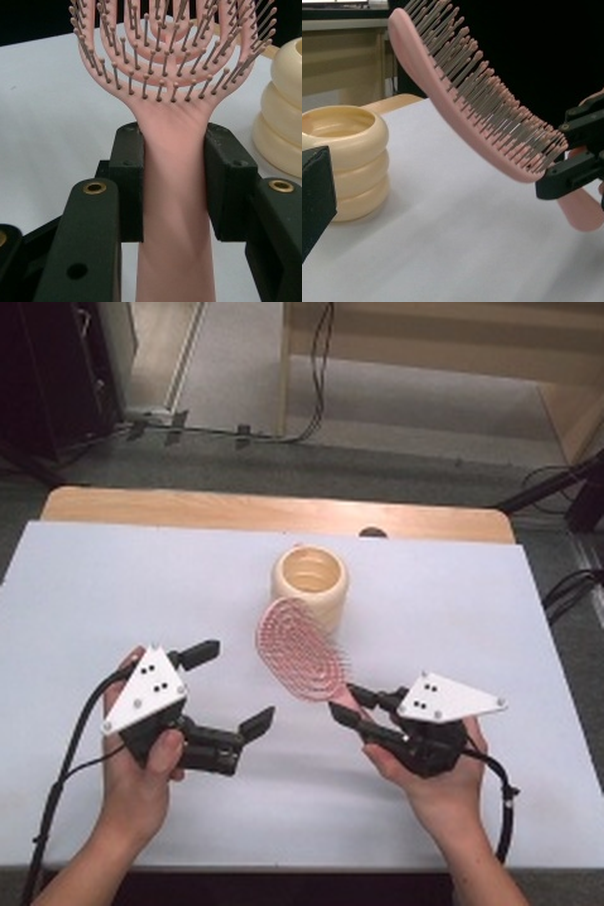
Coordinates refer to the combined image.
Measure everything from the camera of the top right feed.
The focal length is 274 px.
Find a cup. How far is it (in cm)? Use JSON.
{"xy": [342, 164], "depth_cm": 25.5}
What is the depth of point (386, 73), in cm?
193.2
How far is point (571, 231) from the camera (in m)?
0.30
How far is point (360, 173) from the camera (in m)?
0.27
